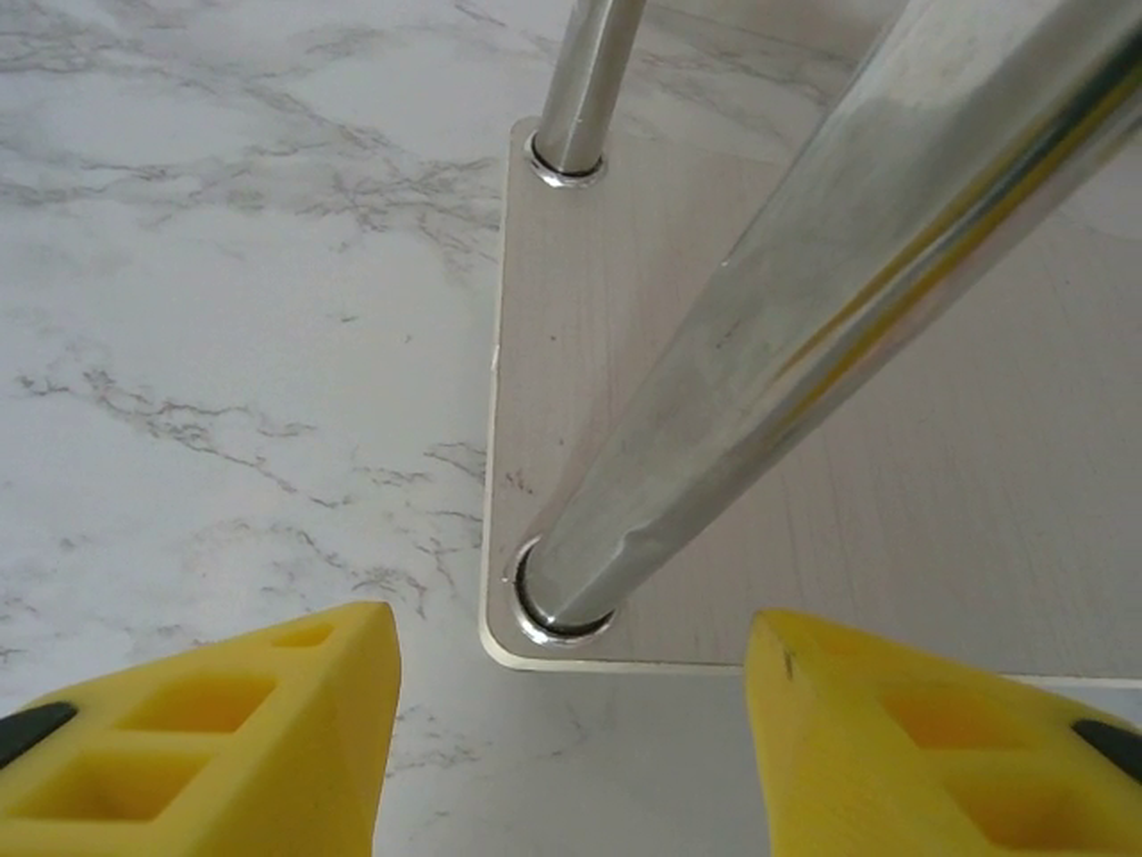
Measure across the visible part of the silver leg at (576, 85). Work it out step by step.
Actual span ≈ 2.1 cm
Edge pixels: (554, 79), (616, 96)
Apparent span = √((616 - 554)² + (96 - 79)²) = 64 px
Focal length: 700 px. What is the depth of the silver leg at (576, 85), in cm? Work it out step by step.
Depth = focal length × actual span / apparent span = 700 × 2.1 / 64 = 23.0 cm
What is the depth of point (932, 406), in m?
0.24
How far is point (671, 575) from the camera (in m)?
0.19
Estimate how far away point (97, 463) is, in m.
0.23
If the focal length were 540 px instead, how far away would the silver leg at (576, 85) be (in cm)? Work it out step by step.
Depth = focal length × actual span / apparent span = 540 × 2.1 / 64 = 17.7 cm
